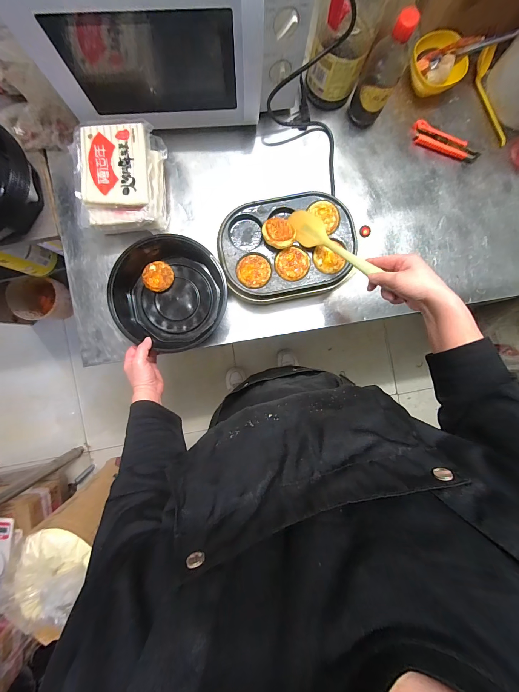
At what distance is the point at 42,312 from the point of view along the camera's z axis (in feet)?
4.180

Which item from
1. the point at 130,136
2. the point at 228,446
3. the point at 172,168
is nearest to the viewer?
the point at 228,446

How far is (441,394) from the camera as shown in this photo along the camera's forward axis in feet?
1.372

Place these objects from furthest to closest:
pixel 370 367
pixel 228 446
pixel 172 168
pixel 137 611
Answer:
pixel 370 367 > pixel 172 168 > pixel 228 446 > pixel 137 611

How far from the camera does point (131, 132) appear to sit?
0.490 meters

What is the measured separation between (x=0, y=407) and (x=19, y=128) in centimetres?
140.4

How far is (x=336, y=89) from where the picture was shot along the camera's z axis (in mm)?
556

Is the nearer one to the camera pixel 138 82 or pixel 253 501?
pixel 253 501

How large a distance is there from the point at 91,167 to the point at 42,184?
0.179 metres

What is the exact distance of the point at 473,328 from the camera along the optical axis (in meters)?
0.380

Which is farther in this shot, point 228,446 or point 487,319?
point 487,319

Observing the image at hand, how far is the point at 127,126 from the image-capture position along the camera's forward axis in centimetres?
48.9

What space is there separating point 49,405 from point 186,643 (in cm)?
166.1

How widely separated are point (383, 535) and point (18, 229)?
2.480 ft

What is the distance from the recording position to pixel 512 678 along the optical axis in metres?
0.120

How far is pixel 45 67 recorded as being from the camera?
42.7 centimetres

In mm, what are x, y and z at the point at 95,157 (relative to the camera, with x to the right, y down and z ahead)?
(-296, -340, 491)

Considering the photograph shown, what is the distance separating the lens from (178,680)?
14.9 cm

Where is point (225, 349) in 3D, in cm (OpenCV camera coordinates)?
(-17.3, 1.6, 139.1)

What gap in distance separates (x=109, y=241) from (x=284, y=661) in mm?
685

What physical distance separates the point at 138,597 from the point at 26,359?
1.649 m

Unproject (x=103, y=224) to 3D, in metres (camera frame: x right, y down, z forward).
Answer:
(-0.295, -0.229, 0.512)
